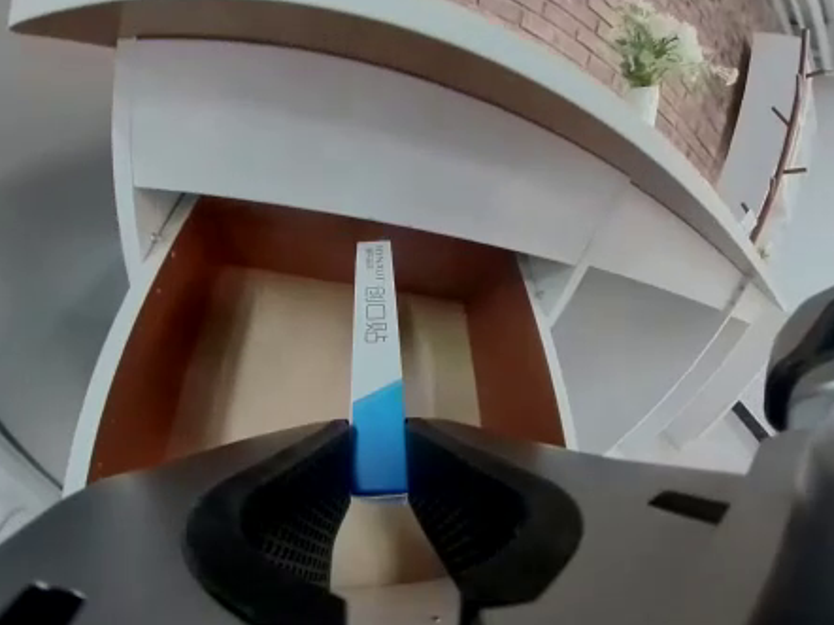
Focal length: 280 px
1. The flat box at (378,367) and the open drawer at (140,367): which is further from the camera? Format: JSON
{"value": "open drawer"}
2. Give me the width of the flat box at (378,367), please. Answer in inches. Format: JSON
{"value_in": 0.8}
